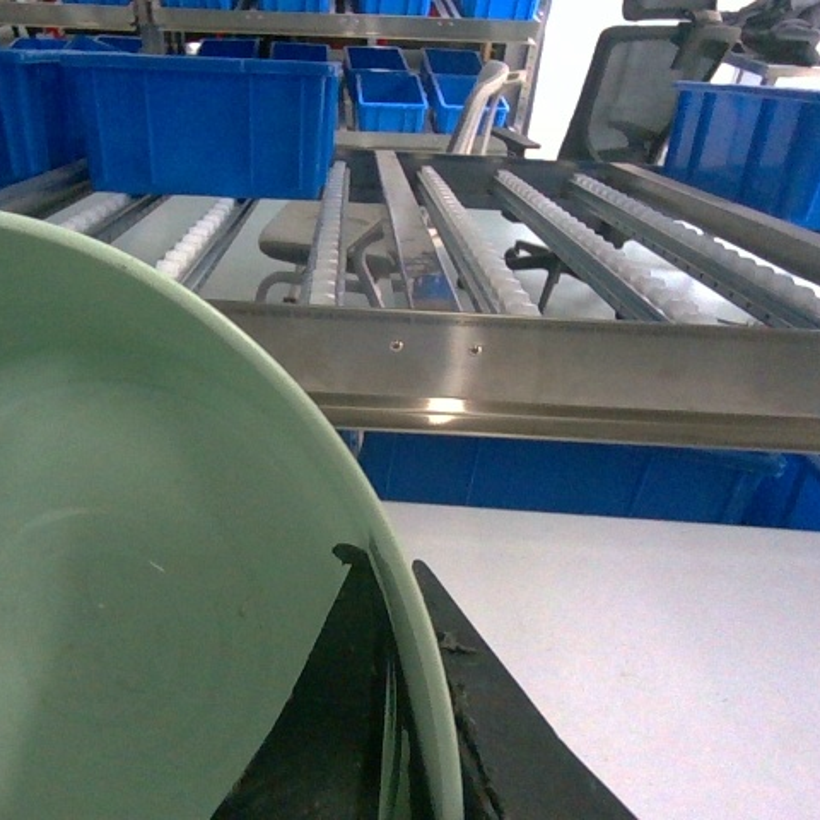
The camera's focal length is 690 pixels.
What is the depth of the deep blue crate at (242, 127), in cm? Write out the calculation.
Actual size ≈ 33.4 cm
Edges: (89, 122), (333, 131)
Apparent size = √((333 − 89)² + (131 − 122)²) = 244 px
Depth = focal length × actual size ÷ apparent size = 690 × 33.4 ÷ 244 = 94.5 cm
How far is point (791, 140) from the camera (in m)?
0.979
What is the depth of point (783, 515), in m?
0.839
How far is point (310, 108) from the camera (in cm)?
90.0
